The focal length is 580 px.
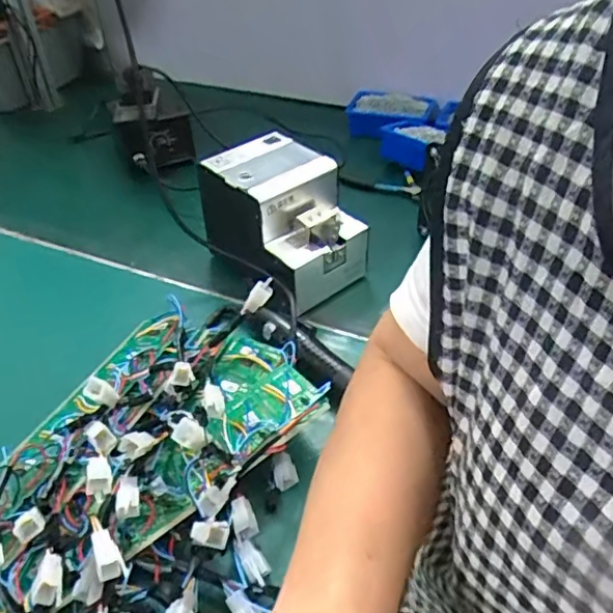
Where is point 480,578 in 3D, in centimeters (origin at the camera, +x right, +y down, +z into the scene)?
(8.1, 12.6, 27.2)

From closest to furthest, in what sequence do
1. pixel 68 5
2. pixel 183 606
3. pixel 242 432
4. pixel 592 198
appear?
pixel 592 198 < pixel 183 606 < pixel 242 432 < pixel 68 5

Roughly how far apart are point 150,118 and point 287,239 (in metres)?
0.407

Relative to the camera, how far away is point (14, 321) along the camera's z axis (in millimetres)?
984

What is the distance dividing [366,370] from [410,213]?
55.4 centimetres

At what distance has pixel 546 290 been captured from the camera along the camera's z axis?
226mm

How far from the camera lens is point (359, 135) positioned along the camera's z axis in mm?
1000

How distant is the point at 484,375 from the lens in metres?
0.264

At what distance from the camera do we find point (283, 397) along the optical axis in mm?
551

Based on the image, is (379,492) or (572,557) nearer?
(572,557)

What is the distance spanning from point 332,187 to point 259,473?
0.357 metres

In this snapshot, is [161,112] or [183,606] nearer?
[183,606]

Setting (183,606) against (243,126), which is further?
(243,126)

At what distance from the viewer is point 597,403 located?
0.665 feet

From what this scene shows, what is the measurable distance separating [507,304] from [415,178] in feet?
2.350

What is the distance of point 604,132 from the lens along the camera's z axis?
0.211m

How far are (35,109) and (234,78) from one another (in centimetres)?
42.3

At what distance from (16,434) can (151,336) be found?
0.645 meters

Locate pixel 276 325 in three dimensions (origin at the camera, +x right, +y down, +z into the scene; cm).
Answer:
(-3.3, 2.0, 63.9)

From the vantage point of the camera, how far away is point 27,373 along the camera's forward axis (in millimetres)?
1070

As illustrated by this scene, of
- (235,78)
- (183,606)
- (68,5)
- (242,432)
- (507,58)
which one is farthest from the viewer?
(68,5)

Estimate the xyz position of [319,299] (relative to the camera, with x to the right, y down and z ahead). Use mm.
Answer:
(17, -9, 710)

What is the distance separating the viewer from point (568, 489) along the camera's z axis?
21.6 cm
